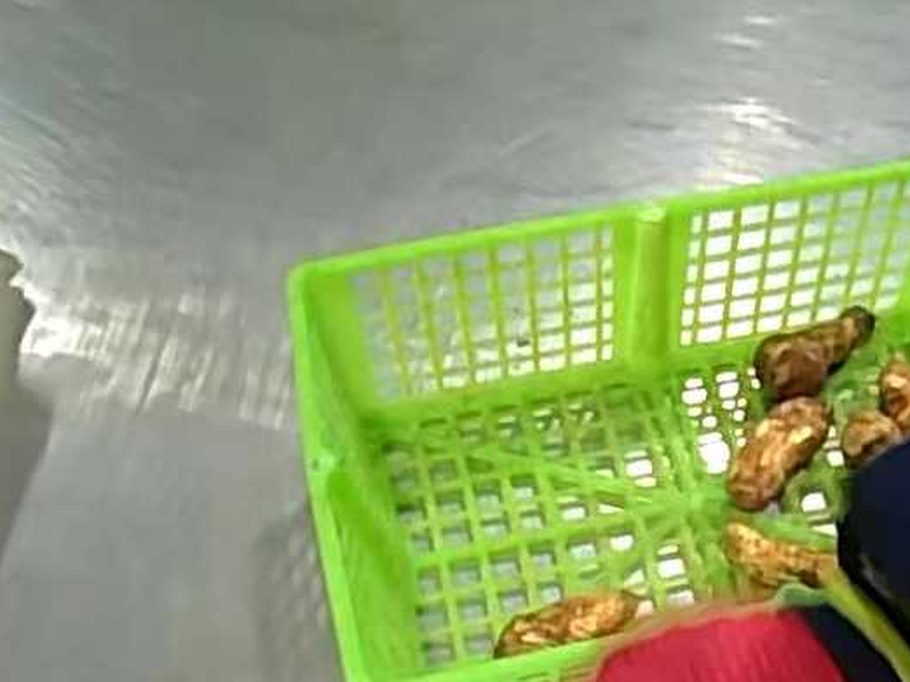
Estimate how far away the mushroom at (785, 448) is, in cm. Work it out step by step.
Opposite edges: (820, 400), (732, 502)
Real size ≈ 6.7 cm
Size in pixels = √((820 - 732)² + (502 - 400)²) = 135 px
Focal length ≈ 1170 px
Distance = focal length · real size / size in pixels = 1170 · 6.7 / 135 = 58.1 cm
